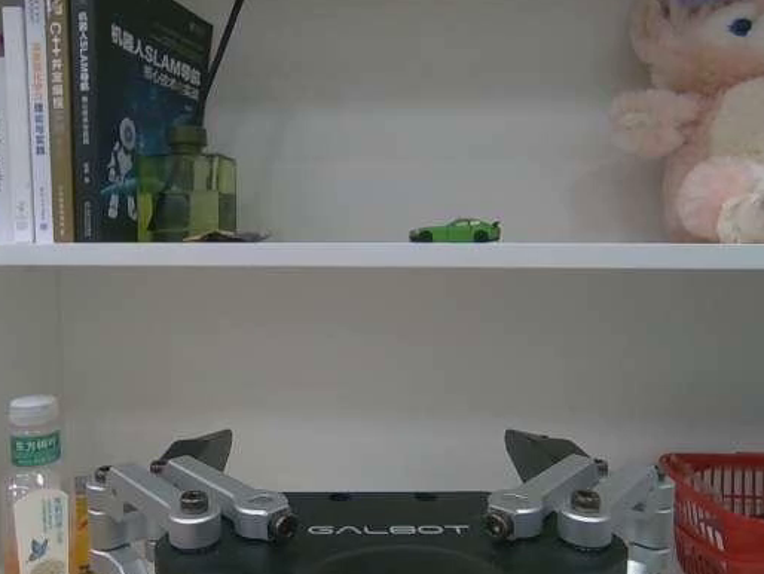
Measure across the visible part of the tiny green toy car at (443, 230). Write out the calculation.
Physical size: about 7.9 cm
Edges: (412, 230), (500, 230)
Size in pixels = 500 - 412 = 88 px
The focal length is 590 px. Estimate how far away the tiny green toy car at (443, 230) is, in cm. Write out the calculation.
Distance = focal length * physical size / size in pixels = 590 * 7.9 / 88 = 53.0 cm
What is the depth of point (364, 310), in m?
0.69
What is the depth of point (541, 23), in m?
0.64
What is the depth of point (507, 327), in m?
0.68
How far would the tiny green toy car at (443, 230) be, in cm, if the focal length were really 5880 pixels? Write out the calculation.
Distance = focal length * physical size / size in pixels = 5880 * 7.9 / 88 = 527.9 cm
